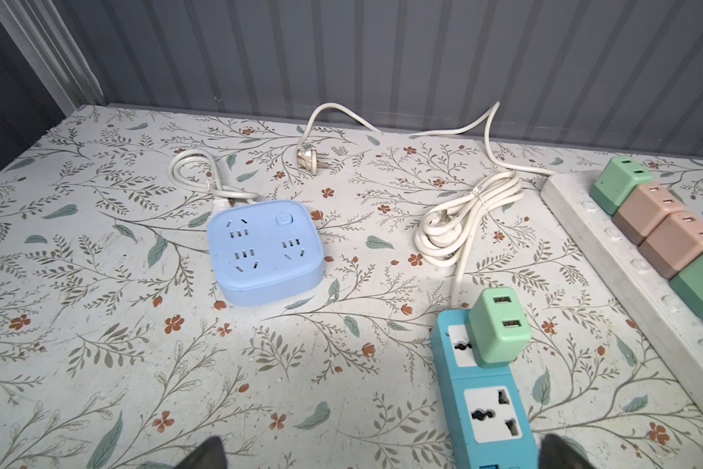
Putting the blue power strip and the light-blue square socket block at [266, 253] in a lunchbox without changing their sideways order in the image, on which side does the blue power strip end up: left or right?
Answer:
right
In a top-to-bottom list of what's in the photo, would the green plug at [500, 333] be placed after the blue power strip?
Answer:
no
Seen from the camera, does reaching the light-blue square socket block at [266, 253] from its left put the hand between the blue power strip and the light-blue square socket block at [266, 253]?
Answer:
no
Which direction, right or left, would you tug the green plug to get it farther from the middle of the image?
Answer:
right
Suppose a grasp at the current spot misses the green plug. Seen from the camera, which side of the green plug did the empty grasp land on, left or right?
Answer:
left
